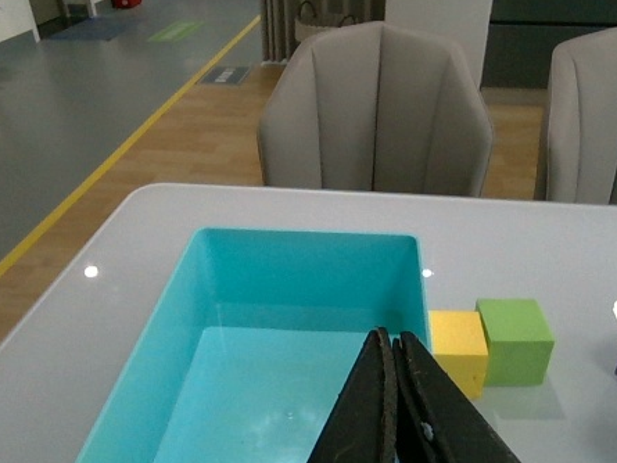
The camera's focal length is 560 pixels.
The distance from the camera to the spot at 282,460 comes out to 18.6 in.
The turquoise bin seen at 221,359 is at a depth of 22.7 in.
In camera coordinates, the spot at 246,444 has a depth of 19.2 in.
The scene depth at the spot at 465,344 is 19.6 in.
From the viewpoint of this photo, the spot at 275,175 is 40.8 in away.
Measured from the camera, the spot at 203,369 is 22.3 in away.
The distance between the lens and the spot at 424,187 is 40.2 in.
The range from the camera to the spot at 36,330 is 24.9 in.
